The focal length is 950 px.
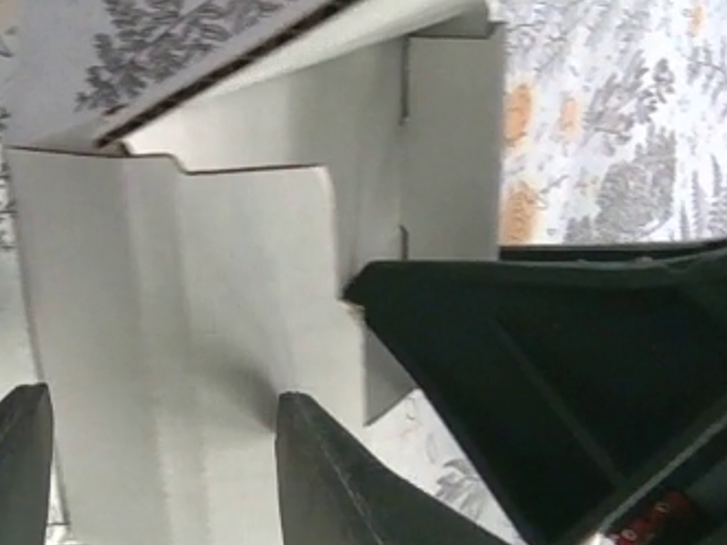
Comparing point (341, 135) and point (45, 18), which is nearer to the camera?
point (45, 18)

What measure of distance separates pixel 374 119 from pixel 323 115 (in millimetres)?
23

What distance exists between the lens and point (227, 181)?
129 mm

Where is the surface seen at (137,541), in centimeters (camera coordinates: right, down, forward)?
(-4.0, 4.7, 16.0)

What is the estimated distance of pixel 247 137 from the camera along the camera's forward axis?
0.196 meters

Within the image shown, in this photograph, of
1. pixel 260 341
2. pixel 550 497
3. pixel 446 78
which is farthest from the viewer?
pixel 446 78

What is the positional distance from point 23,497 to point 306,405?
4.3 centimetres

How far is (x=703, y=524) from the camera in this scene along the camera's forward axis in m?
0.202

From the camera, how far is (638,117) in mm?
423

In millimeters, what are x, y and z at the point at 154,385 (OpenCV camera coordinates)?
(-31, 17, 137)

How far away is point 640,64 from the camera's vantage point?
1.353 feet

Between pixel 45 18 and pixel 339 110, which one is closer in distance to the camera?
pixel 45 18

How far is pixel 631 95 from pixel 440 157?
0.603 ft

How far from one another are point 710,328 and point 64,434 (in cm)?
12.6

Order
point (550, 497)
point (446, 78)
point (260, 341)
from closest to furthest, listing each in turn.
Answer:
point (260, 341) → point (550, 497) → point (446, 78)

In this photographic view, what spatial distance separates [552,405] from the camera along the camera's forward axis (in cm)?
21.0

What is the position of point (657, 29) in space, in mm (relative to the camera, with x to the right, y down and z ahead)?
(118, -100, 421)

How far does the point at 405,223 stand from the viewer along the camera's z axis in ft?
0.851

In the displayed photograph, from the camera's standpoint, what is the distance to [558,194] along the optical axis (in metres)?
0.363

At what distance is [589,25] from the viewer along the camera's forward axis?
1.169ft

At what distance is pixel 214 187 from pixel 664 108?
0.363 m

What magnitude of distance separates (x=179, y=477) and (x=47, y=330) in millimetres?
33
